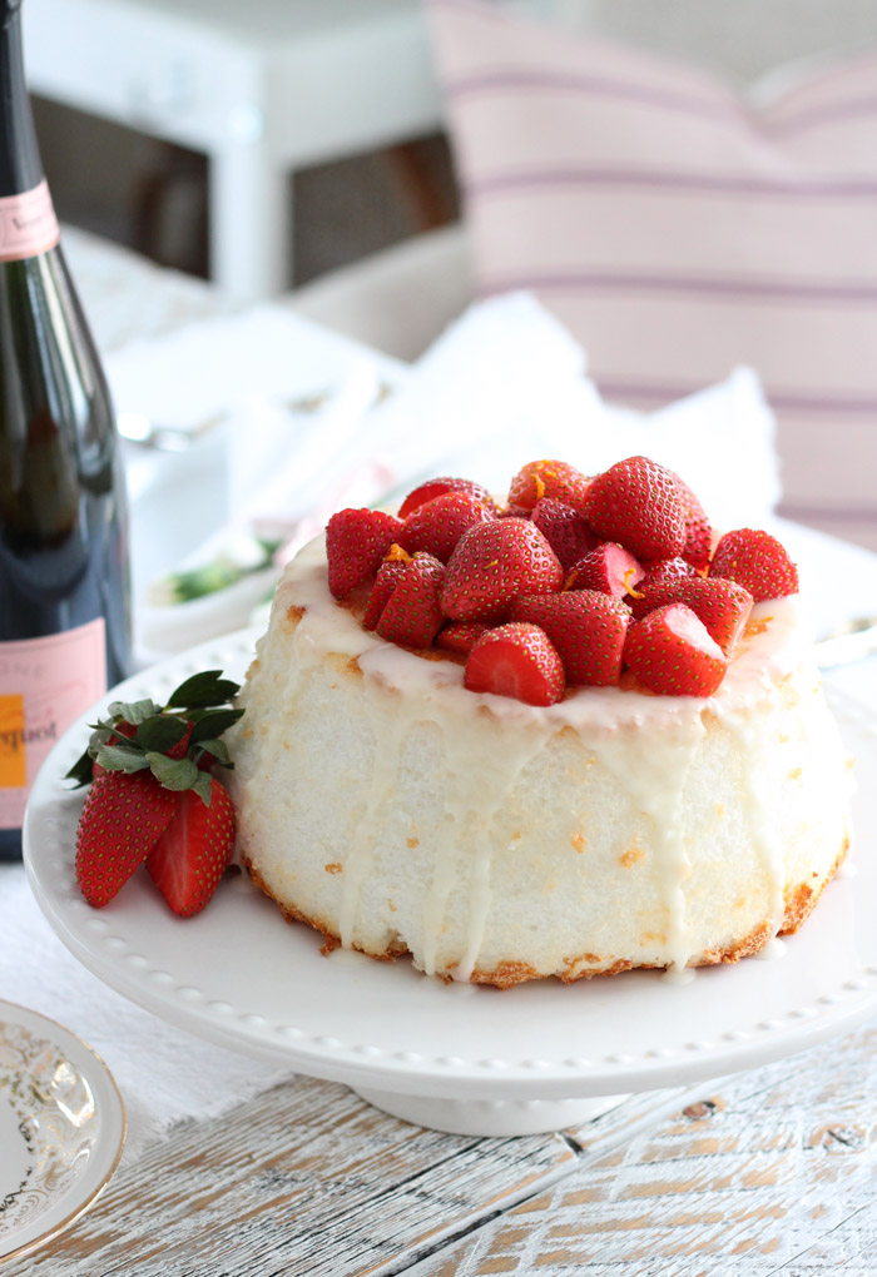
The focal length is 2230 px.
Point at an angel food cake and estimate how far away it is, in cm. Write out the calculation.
Pixel: (539, 733)
Opposite edges: (242, 723), (840, 744)
Span in the image = √((840 − 242)² + (744 − 723)²) = 598 px
Physical span ≈ 19.4 cm
Distance = focal length × physical span ÷ span in the image = 2230 × 19.4 ÷ 598 = 72.3 cm
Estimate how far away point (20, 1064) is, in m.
0.727
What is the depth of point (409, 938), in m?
0.723
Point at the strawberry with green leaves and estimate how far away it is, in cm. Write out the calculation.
Pixel: (152, 780)
Opposite edges: (83, 893), (218, 671)
Span in the image = √((218 − 83)² + (893 − 671)²) = 260 px
Physical span ≈ 8.6 cm
Distance = focal length × physical span ÷ span in the image = 2230 × 8.6 ÷ 260 = 73.8 cm
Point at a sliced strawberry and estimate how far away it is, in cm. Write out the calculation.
Pixel: (193, 849)
Opposite edges: (174, 912), (216, 780)
Span in the image = √((216 − 174)² + (912 − 780)²) = 139 px
Physical span ≈ 4.6 cm
Distance = focal length × physical span ÷ span in the image = 2230 × 4.6 ÷ 139 = 73.8 cm
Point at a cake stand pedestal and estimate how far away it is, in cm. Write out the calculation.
Pixel: (490, 1112)
Opposite edges: (355, 1089), (628, 1097)
Span in the image = √((628 − 355)² + (1097 − 1089)²) = 273 px
Physical span ≈ 9.2 cm
Distance = focal length × physical span ÷ span in the image = 2230 × 9.2 ÷ 273 = 75.2 cm
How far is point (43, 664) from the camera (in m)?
0.846
